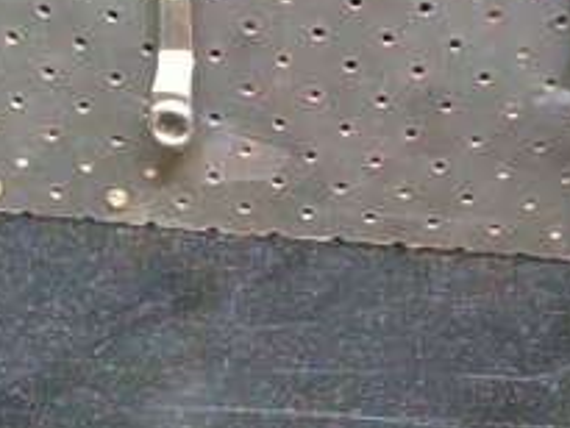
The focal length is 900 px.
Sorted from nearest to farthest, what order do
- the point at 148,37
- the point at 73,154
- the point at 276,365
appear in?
the point at 276,365
the point at 148,37
the point at 73,154

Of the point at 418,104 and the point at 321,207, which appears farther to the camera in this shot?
the point at 321,207

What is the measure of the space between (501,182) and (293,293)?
95mm

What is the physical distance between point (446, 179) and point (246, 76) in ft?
0.297

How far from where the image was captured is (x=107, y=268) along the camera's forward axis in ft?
1.189

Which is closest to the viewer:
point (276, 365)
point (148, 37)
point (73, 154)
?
point (276, 365)

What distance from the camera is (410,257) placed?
0.374 meters

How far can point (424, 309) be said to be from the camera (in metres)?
0.348

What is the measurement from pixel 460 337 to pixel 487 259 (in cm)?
5.0

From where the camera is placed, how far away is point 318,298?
0.351 m

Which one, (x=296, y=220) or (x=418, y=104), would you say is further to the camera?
(x=296, y=220)

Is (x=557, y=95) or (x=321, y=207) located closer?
(x=557, y=95)

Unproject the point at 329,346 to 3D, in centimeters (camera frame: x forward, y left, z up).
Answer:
(33.1, -1.7, -4.8)

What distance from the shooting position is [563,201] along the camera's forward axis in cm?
36.3

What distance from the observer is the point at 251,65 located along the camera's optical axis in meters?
0.347

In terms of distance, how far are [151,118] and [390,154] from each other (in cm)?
9.5

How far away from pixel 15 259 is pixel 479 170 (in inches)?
7.38

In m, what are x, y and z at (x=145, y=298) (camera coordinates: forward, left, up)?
(0.349, 0.051, -0.031)

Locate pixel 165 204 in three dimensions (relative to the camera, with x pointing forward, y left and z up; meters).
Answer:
(0.381, 0.049, 0.005)

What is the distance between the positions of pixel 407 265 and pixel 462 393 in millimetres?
70

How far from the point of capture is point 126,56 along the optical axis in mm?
351

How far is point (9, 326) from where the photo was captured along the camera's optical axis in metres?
0.335

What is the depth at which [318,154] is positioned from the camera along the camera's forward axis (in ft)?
1.192
